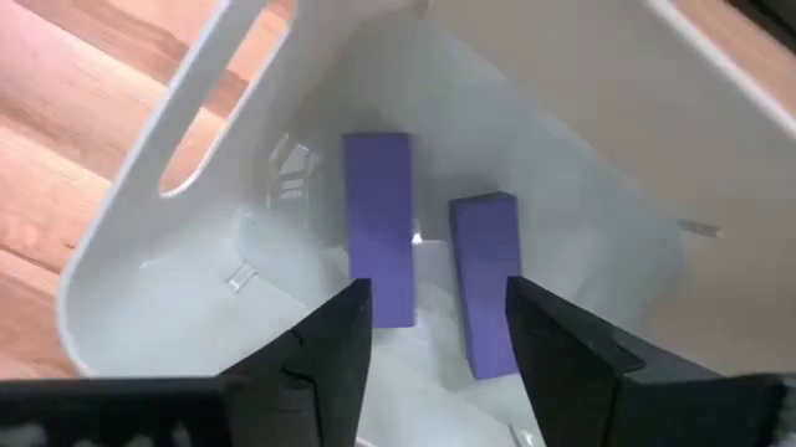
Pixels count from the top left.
Up/down to aim the jaws at the purple block at column 377, row 150 (camera frame): Up
depth at the purple block at column 377, row 150: 15 centimeters
